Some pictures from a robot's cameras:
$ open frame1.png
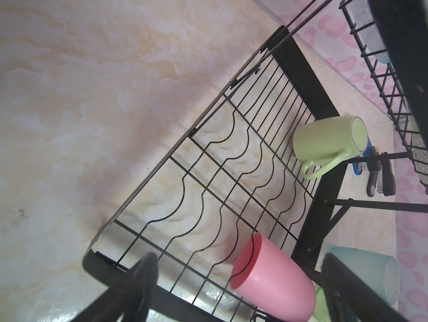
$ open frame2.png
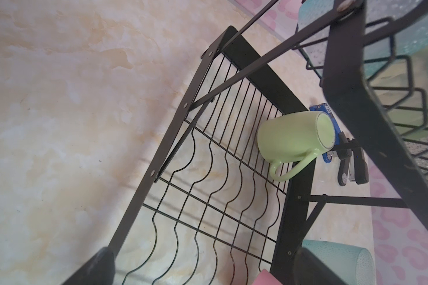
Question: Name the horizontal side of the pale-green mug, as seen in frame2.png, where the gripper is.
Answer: left

